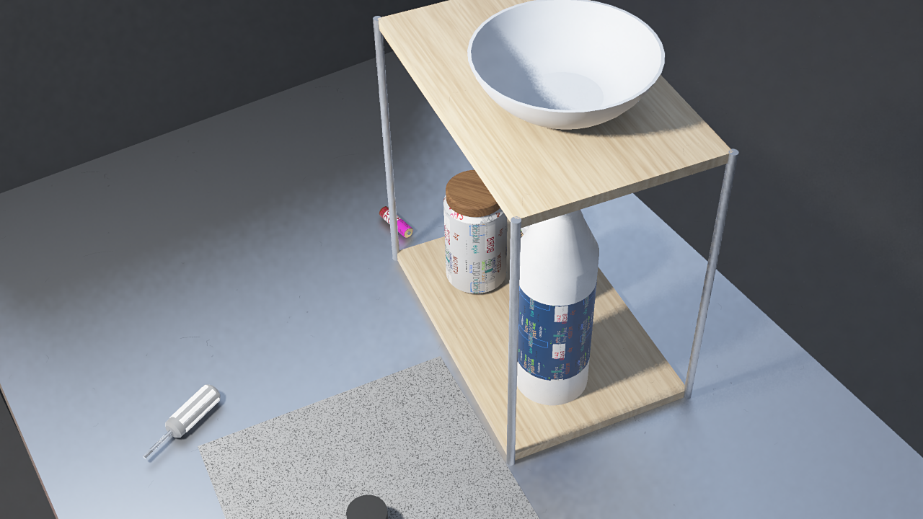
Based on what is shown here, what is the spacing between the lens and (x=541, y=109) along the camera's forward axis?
3.100 feet

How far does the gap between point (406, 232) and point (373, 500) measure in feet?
1.266

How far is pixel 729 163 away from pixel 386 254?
19.79 inches

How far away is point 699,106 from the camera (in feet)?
10.134

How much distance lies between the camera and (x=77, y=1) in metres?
1.358

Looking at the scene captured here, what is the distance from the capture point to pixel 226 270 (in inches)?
53.39

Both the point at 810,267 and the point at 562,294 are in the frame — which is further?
the point at 810,267

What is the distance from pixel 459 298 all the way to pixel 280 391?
0.735 feet

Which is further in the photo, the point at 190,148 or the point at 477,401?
the point at 190,148

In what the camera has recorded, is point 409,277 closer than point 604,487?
No

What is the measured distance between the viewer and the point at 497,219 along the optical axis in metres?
1.233

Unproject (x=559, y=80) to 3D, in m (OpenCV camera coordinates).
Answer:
(0.088, -0.161, 1.051)

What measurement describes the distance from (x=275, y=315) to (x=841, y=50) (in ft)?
7.919

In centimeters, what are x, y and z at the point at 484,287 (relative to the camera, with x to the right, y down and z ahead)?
(2.6, 3.2, 129.6)

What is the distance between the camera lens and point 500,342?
1.257 m

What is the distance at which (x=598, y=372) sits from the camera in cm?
122.5

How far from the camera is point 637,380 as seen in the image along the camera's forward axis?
3.991ft
